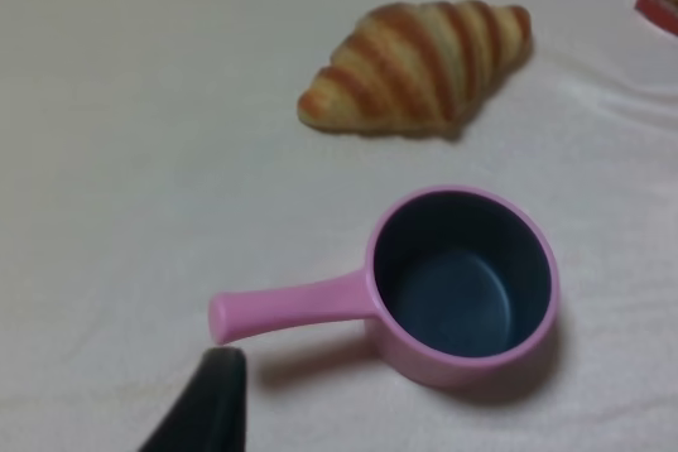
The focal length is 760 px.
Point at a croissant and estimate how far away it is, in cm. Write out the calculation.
Location: (416, 66)
Endpoints: (414, 4), (414, 133)
Span in the image = 133 - 4 = 129 px
True span ~ 7.0 cm
Depth = focal length * true span / span in the image = 760 * 7.0 / 129 = 41.2 cm
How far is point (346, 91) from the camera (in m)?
0.403
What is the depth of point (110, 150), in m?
0.417
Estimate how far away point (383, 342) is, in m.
0.341
